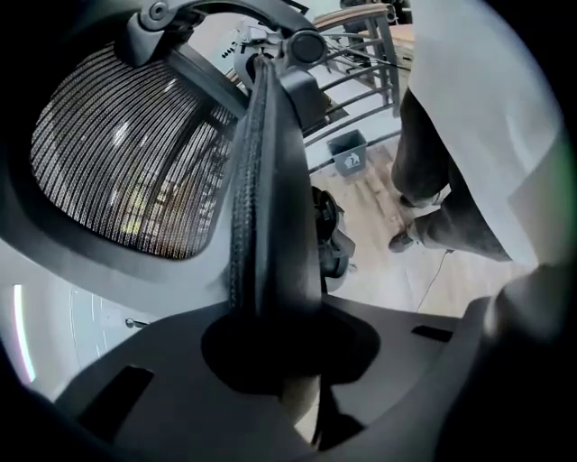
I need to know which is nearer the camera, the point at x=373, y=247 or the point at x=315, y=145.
The point at x=373, y=247 is closest.
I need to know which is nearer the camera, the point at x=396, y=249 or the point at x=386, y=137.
The point at x=396, y=249 is closest.
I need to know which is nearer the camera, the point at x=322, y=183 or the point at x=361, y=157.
The point at x=361, y=157 is closest.
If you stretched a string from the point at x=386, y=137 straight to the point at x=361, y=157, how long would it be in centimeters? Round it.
I get 44 centimeters.
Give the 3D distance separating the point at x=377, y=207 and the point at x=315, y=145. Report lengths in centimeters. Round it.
Around 73 centimeters, point to point.
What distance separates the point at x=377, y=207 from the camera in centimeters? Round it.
I'd say 90 centimeters.
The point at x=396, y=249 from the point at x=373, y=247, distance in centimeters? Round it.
Estimated: 16 centimeters.
